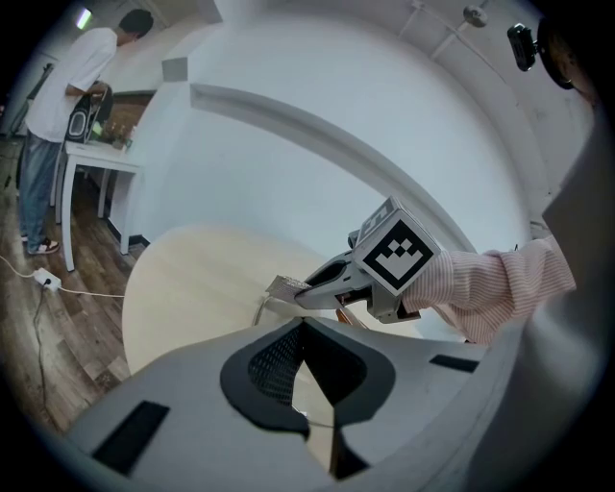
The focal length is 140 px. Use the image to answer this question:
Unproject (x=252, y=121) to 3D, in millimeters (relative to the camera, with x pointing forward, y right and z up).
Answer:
(832, -384, 886)

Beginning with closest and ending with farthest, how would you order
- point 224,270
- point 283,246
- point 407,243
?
point 407,243 → point 224,270 → point 283,246

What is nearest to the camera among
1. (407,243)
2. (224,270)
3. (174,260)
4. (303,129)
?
(407,243)

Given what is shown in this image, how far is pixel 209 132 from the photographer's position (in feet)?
2.753

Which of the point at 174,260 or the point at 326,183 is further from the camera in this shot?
the point at 326,183

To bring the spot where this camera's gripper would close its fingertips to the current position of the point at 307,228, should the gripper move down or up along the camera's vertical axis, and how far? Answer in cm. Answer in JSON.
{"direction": "up", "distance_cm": 15.7}

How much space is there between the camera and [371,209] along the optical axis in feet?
3.095

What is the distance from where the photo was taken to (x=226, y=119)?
823mm

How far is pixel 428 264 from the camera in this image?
0.382ft

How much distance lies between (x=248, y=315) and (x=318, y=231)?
807mm

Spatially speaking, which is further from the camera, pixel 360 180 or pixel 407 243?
pixel 360 180

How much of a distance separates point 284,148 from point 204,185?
659 mm

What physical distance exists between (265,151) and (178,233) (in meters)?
0.832

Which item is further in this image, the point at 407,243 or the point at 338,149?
the point at 338,149

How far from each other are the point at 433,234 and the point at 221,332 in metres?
1.442

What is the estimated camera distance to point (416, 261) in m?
0.119

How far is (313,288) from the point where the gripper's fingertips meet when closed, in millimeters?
94

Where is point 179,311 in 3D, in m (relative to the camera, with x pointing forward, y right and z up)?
(0.150, -0.173, -0.094)

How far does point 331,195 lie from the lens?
93.1 cm

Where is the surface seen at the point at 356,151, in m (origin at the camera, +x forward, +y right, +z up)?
(0.843, 0.345, 0.617)

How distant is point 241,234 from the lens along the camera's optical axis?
57.9 centimetres

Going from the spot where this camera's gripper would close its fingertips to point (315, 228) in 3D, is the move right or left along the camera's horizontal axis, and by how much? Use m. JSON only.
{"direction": "right", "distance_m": 0.062}

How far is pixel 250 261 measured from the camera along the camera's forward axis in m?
0.408

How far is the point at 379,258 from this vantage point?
12.9cm

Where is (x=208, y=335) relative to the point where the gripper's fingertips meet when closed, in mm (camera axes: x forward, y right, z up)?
(38, -134, -67)

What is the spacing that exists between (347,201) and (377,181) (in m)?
0.265

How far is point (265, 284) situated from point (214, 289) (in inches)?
5.08
